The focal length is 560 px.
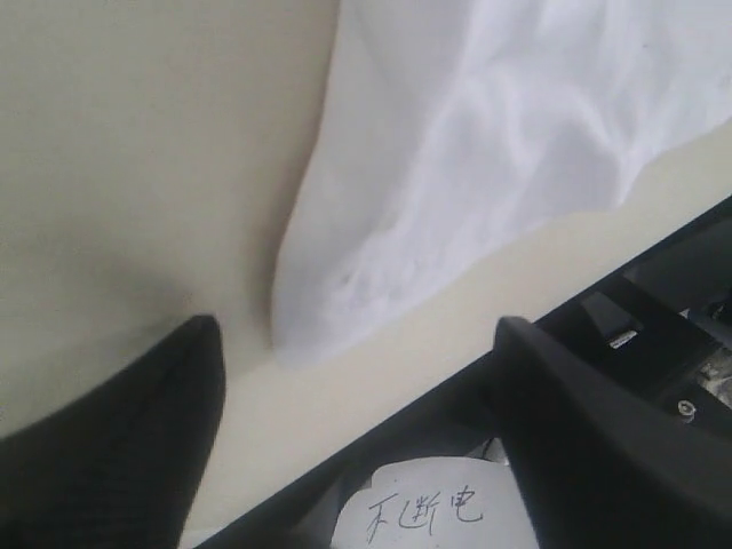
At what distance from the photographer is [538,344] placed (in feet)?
0.349

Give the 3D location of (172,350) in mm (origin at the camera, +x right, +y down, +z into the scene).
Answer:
(-35, 19, 104)

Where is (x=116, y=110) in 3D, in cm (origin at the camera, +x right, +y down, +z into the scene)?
(-3.8, -2.1, 8.8)

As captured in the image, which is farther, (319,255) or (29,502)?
(319,255)

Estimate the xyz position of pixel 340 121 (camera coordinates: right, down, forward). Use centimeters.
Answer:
(-0.5, -2.5, 11.1)

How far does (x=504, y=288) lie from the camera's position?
19.8 centimetres

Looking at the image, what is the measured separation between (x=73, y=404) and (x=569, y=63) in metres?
0.124

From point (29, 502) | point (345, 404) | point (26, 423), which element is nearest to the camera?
point (29, 502)

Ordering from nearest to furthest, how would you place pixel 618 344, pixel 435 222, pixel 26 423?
1. pixel 26 423
2. pixel 435 222
3. pixel 618 344

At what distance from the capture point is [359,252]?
0.436 ft

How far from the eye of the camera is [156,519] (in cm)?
9.4

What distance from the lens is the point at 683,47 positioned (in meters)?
0.159

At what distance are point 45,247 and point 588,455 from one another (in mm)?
91

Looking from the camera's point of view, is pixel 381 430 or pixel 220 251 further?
pixel 381 430

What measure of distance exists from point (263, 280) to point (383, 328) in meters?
0.053

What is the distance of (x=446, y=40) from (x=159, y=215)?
0.064 meters

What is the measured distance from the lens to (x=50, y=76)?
3.15 inches

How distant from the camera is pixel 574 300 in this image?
243 mm

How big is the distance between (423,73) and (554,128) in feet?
0.153

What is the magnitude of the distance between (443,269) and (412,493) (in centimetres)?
25.2

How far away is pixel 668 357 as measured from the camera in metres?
0.291

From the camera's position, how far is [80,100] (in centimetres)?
8.4

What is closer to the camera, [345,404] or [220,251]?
[220,251]
